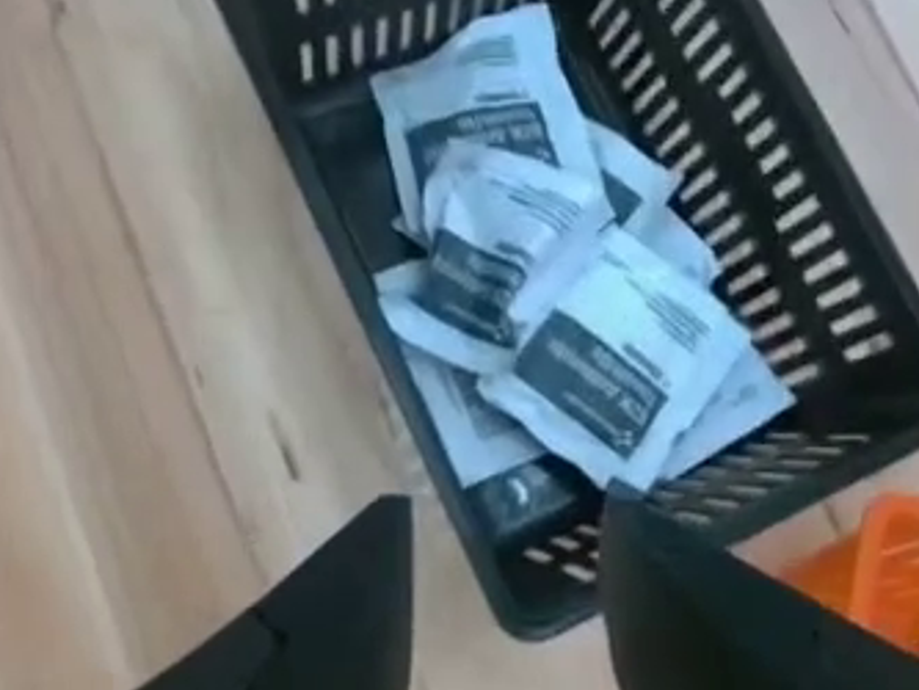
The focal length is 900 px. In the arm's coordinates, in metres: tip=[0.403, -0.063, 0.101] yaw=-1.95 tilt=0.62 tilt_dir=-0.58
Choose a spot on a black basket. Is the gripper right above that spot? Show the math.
Black basket: at (796, 252)
Spot straight below the gripper: (403, 568)
Gap right in the image ≈ 0.087 m
Gap up in the image ≈ 0.071 m
Image right, in the arm's axes = (cos(yaw), sin(yaw)) = (cos(-1.95), sin(-1.95)) = (-0.370, -0.929)
Image up, in the arm's axes = (-sin(yaw), cos(yaw)) = (0.929, -0.370)
Move = gap right · image right + gap up · image up = 0.087 · (-0.370, -0.929) + 0.071 · (0.929, -0.370) = (0.034, -0.107) m
Goal = tip + move = (0.403, -0.063) + (0.034, -0.107) = (0.437, -0.170) m
Distance to move = √(0.034² + (-0.107)²) = 0.112 m
Lined up (within 0.02 m)? 0.112 ≥ 0.02, so no
